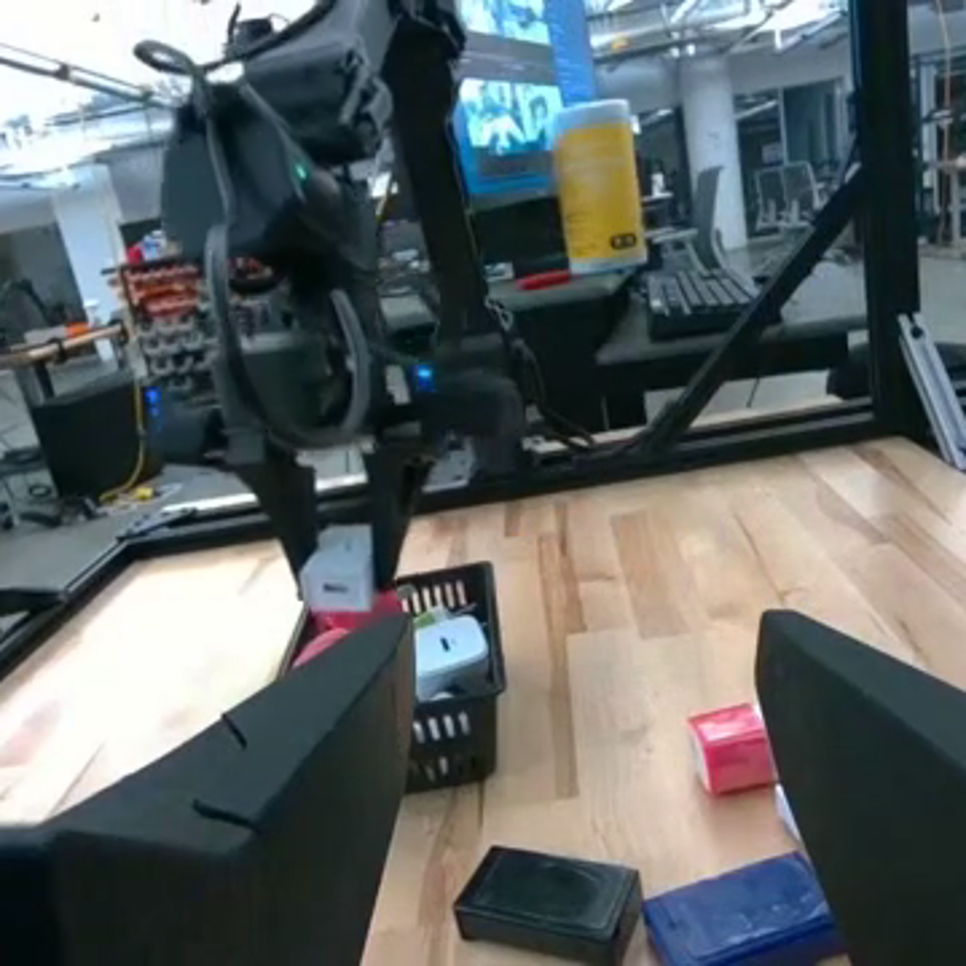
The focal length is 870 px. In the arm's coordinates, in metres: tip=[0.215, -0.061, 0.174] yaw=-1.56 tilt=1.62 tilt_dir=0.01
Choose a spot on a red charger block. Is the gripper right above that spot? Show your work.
Red charger block: pixel (728, 733)
Going straight down, the gripper lands: below the image
Error right in the image ~ 0.053 m
Error up in the image ~ 0.219 m
Image right, in the arm's axes = (cos(yaw), sin(yaw)) = (cos(-1.56), sin(-1.56)) = (0.011, -1.000)
Image up, in the arm's axes = (-sin(yaw), cos(yaw)) = (1.000, 0.011)
Move = error right * image right + error up * image up = 0.053 * (0.011, -1.000) + 0.219 * (1.000, 0.011) = (0.220, -0.051) m
New position = tip + move = (0.215, -0.061) + (0.220, -0.051) = (0.435, -0.112) m
Length of the move = sqrt(0.220**2 + (-0.051)**2) = 0.226 m
Lined up (within 0.02 m)? 0.226 >= 0.02, so no
